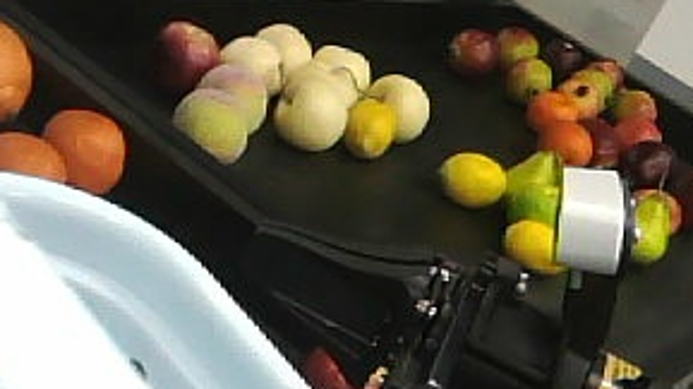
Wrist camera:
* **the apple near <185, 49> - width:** 3.0 inches
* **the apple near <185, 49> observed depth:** 50.1 inches
